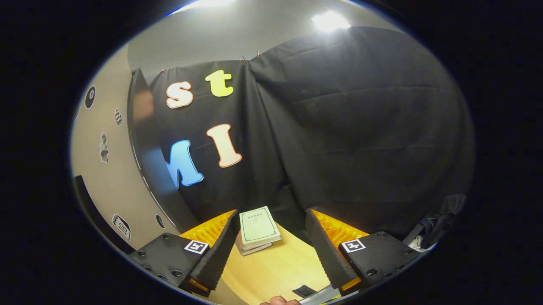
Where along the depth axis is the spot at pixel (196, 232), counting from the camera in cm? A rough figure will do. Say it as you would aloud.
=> Nine centimetres.
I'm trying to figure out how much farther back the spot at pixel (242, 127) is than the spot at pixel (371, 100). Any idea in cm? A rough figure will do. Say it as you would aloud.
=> Thirty-nine centimetres.
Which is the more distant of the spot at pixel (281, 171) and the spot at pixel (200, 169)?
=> The spot at pixel (281, 171).
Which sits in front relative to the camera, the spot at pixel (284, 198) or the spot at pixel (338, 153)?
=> The spot at pixel (338, 153).
